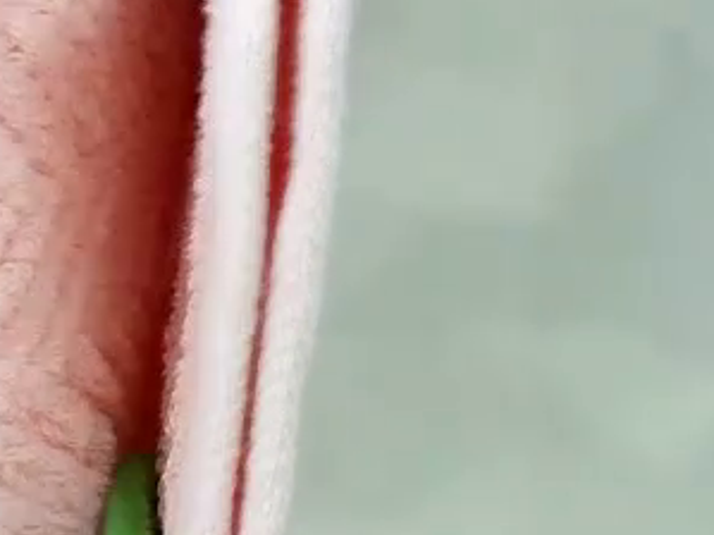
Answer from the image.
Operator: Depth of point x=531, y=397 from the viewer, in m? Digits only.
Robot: 0.572
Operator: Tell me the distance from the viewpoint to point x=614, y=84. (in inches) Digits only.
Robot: 20.7
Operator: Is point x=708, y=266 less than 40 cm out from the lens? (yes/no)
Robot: No.
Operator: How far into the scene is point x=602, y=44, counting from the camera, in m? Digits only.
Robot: 0.519
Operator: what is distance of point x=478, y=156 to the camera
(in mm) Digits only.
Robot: 538
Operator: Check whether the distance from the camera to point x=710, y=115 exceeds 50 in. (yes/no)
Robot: No.
